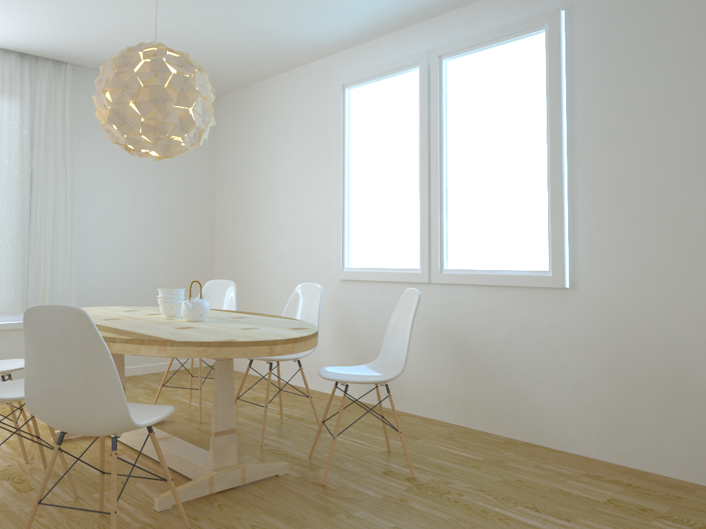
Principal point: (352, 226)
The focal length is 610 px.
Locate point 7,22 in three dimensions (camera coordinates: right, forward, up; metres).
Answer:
(-2.41, 4.27, 1.43)

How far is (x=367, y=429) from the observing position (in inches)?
149

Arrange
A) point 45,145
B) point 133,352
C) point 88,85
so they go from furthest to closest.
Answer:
point 88,85, point 45,145, point 133,352

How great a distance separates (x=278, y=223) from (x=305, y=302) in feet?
5.04

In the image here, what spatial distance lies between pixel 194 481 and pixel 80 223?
10.7ft

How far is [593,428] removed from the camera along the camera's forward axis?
10.7 ft

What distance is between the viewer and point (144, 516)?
2.49 metres

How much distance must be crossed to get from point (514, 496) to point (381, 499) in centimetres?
60

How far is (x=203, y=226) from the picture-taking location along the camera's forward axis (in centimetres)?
605

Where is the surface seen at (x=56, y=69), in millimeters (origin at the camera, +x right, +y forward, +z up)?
(-2497, 5134, 1315)

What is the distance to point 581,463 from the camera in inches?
125

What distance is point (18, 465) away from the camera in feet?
10.2

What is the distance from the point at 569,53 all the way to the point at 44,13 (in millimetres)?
3395

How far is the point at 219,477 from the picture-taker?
8.96ft

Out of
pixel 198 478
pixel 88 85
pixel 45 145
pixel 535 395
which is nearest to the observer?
pixel 198 478

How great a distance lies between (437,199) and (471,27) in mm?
1126

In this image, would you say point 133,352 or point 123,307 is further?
point 123,307

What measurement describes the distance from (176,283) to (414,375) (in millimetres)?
2733

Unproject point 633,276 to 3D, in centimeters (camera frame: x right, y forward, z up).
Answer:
(144, 312, -26)

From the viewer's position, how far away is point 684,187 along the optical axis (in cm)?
297

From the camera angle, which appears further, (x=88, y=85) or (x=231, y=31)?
(x=88, y=85)

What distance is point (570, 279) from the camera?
3.37 meters

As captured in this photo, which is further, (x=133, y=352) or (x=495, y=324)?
(x=495, y=324)
